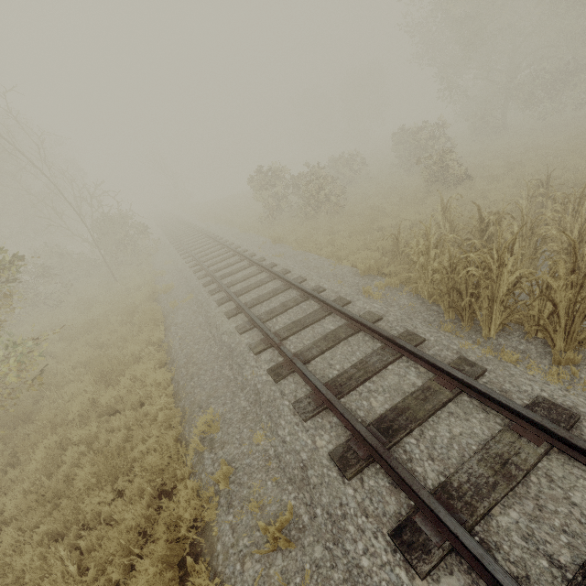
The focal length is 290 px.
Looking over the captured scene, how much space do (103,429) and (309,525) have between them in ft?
15.1

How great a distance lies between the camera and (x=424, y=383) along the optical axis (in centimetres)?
423

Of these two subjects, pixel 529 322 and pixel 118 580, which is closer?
pixel 118 580

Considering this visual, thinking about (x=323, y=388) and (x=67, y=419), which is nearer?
(x=323, y=388)

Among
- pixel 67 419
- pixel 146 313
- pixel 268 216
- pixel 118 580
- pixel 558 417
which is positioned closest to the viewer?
pixel 558 417

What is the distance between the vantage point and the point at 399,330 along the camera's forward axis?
5.46 meters

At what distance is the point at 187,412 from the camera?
548cm

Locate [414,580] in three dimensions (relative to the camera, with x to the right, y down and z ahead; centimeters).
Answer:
(106, 250, 255)

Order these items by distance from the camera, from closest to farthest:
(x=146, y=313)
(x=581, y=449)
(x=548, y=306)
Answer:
(x=581, y=449) < (x=548, y=306) < (x=146, y=313)

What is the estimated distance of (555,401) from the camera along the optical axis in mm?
3547

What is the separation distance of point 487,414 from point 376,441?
1.45 m

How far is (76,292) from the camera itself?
51.2 feet

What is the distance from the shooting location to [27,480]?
5.23m

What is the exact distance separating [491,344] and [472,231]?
116 inches

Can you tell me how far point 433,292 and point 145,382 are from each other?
691cm

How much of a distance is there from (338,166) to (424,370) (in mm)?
19291

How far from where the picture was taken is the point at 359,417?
13.4 ft

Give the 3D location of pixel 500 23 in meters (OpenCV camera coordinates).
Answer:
(12.61, -16.39, 17.81)

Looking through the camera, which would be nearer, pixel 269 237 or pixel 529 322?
pixel 529 322

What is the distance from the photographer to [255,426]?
4.65 meters

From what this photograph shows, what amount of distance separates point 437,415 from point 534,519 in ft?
4.18

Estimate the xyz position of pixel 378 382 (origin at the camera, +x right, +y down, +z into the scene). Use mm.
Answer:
(1327, 1384, 4543)

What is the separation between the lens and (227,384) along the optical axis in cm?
573
